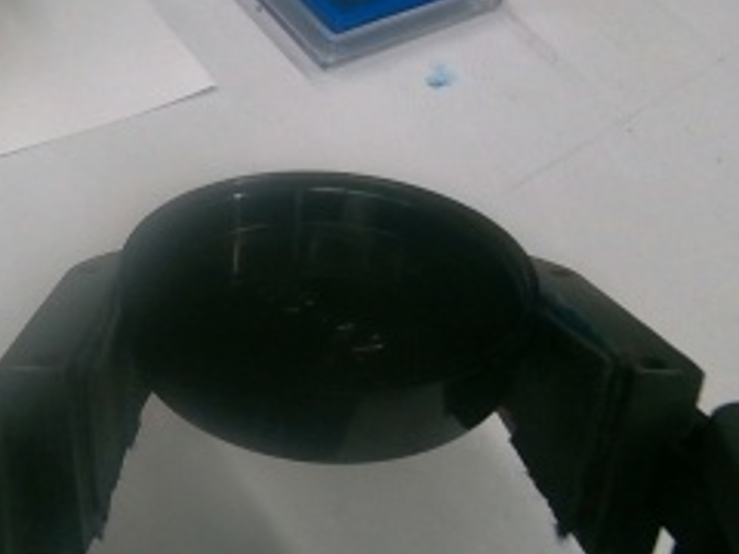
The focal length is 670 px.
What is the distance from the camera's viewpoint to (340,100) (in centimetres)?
21.5

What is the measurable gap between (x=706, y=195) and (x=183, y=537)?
0.653 feet

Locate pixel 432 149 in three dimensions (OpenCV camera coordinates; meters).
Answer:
(0.019, -0.040, 0.215)

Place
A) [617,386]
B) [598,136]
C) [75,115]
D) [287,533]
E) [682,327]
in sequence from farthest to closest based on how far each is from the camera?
[598,136] → [682,327] → [75,115] → [287,533] → [617,386]

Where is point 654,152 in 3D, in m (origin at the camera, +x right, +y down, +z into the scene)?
(0.095, -0.042, 0.245)

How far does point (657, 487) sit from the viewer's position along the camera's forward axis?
0.255 feet

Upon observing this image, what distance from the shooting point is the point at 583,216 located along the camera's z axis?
218 mm

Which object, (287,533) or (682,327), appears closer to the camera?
(287,533)

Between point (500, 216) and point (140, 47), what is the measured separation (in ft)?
0.402

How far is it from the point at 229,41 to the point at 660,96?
15.8cm

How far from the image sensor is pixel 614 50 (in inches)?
10.69

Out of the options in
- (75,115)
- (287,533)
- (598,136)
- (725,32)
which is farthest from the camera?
(725,32)

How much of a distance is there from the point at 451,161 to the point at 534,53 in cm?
7.2

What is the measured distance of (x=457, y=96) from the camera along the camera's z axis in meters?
0.232

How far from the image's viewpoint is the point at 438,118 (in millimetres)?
224

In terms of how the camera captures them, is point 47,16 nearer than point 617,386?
No

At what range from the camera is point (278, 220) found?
93 mm

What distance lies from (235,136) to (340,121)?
0.113 ft

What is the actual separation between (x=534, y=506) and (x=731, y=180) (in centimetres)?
14.8

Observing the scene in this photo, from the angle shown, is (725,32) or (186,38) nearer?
(186,38)

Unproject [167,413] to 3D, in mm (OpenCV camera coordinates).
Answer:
(-45, 31, 145)

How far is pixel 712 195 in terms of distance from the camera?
0.241m

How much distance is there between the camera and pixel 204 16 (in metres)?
0.218
